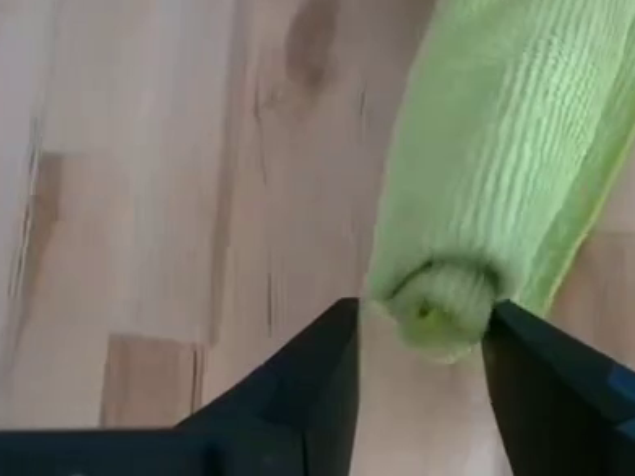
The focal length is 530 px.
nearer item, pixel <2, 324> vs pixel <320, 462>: pixel <320, 462>
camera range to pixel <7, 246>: 8.4 inches
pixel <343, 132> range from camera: 6.3 inches
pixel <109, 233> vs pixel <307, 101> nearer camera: pixel <307, 101>
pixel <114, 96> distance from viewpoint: 7.9 inches
